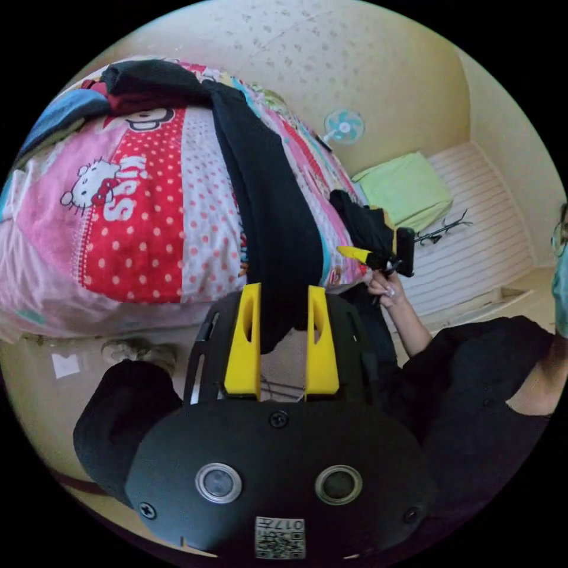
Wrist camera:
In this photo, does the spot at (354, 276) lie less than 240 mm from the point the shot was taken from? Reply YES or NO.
NO

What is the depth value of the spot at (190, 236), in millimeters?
Approximately 130 mm.

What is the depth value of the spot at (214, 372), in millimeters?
Maybe 65 mm.

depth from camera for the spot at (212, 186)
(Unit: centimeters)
Roughly 15.6 cm.

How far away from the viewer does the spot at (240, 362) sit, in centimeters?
About 7.0 cm.

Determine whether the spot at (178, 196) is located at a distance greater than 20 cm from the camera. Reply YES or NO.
NO

